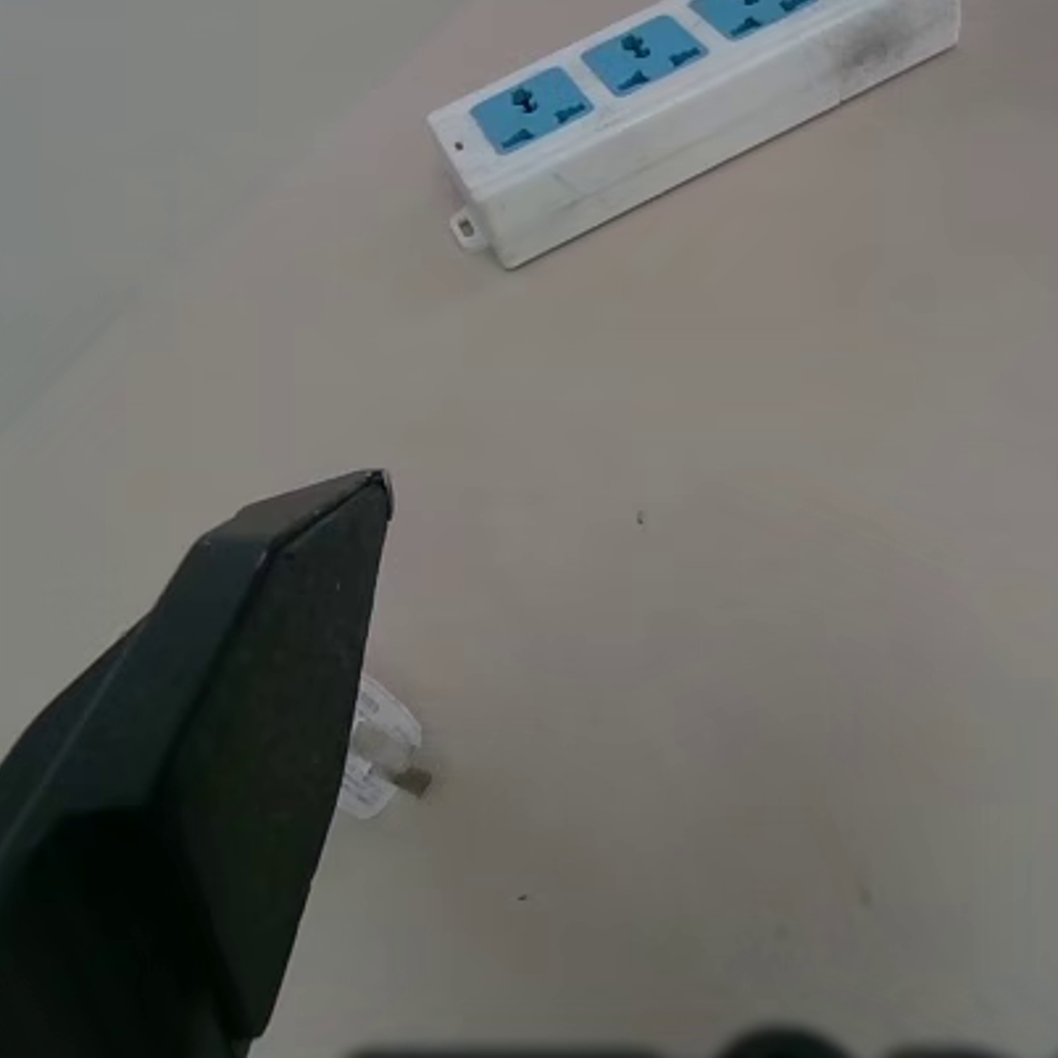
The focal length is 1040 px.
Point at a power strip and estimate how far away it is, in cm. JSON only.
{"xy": [611, 122], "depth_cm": 31.8}
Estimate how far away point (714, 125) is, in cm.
33.0
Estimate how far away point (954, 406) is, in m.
0.261
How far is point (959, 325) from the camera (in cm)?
27.8
